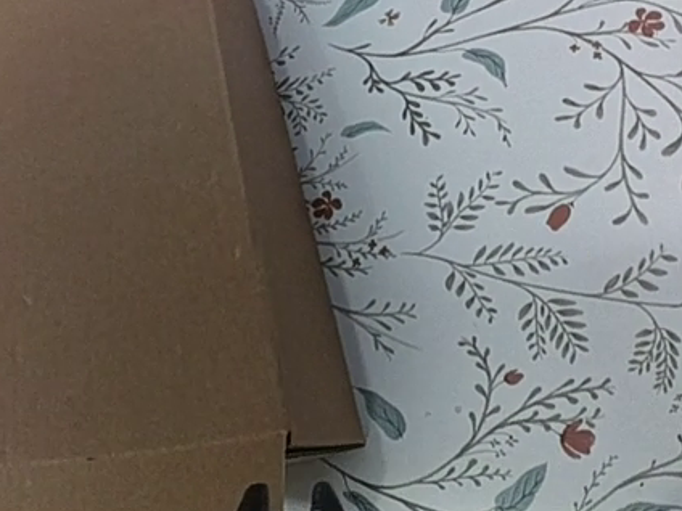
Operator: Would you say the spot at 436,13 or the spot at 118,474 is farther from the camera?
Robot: spot at 436,13
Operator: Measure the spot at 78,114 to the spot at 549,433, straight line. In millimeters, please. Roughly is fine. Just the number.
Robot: 213
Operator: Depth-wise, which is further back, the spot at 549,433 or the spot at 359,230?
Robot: spot at 359,230
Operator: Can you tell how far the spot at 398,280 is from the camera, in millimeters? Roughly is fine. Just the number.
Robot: 219
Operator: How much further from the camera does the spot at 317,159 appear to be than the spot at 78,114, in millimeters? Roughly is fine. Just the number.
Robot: 59
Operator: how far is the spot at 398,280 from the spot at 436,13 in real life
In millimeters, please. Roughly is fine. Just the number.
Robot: 131
